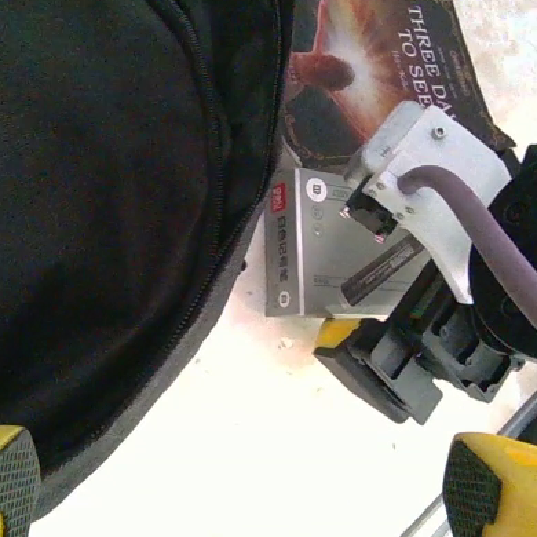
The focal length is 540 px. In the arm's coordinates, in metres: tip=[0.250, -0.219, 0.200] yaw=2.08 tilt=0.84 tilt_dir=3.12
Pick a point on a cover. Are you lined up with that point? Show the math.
Cover: pixel (377, 47)
Where the gripper would land, going straight down: (105, 428)
Gap right in the image ≈ 0.203 m
Gap up in the image ≈ 0.252 m
Image right, in the arm's axes = (cos(yaw), sin(yaw)) = (cos(2.08), sin(2.08)) = (-0.487, 0.873)
Image up, in the arm's axes = (-sin(yaw), cos(yaw)) = (-0.873, -0.487)
Move = gap right × image right + gap up × image up = 0.203 × (-0.487, 0.873) + 0.252 × (-0.873, -0.487) = (-0.319, 0.054) m
Target = tip + move = (0.250, -0.219) + (-0.319, 0.054) = (-0.069, -0.165) m
Length of the move = √((-0.319)² + 0.054²) = 0.324 m
Lined up (within 0.02 m)? 0.324 ≥ 0.02, so no
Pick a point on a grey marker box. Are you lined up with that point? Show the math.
Grey marker box: pixel (317, 247)
Where the gripper would land, going straight down: (105, 428)
Gap right in the image ≈ 0.132 m
Gap up in the image ≈ 0.090 m
Image right, in the arm's axes = (cos(yaw), sin(yaw)) = (cos(2.08), sin(2.08)) = (-0.487, 0.873)
Image up, in the arm's axes = (-sin(yaw), cos(yaw)) = (-0.873, -0.487)
Move = gap right × image right + gap up × image up = 0.132 × (-0.487, 0.873) + 0.090 × (-0.873, -0.487) = (-0.143, 0.071) m
Target = tip + move = (0.250, -0.219) + (-0.143, 0.071) = (0.107, -0.148) m
Length of the move = √((-0.143)² + 0.071²) = 0.160 m
Lined up (within 0.02 m)? 0.160 ≥ 0.02, so no
